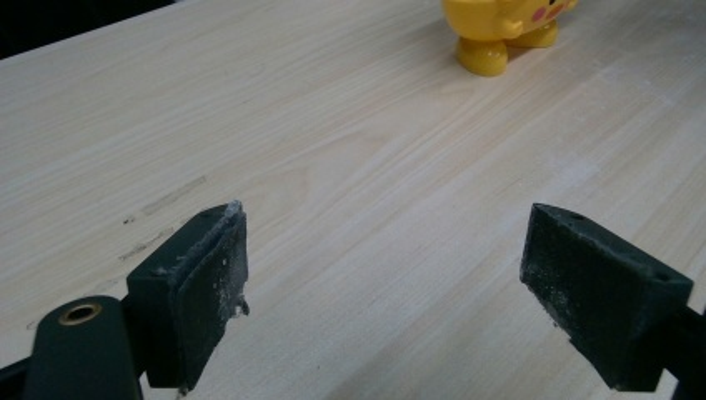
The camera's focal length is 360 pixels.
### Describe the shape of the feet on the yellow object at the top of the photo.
The feet are rounded and bulbous.

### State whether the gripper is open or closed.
The gripper is open, with its two fingers held well apart.

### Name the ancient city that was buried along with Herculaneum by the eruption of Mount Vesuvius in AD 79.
Pompeii

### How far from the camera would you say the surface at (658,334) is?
About 0.064 m

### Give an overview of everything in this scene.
A pale surface with a wood-grain pattern fills most of the view, with a few dark scuff marks on the left. Two dark, worn gripper fingers reach in from the lower left and lower right. A shiny yellow figure with rounded feet is partly visible at the top, and the top-left corner is dark.

